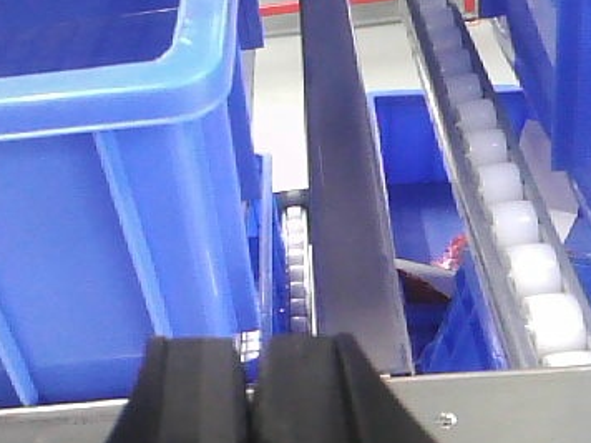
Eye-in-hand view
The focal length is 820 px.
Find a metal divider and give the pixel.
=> 346,168
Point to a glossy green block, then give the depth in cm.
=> Not visible.
